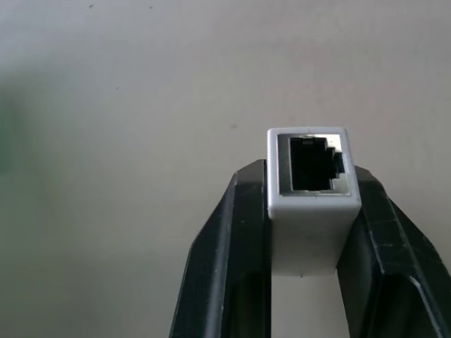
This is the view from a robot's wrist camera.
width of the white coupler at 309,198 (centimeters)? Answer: 1.8
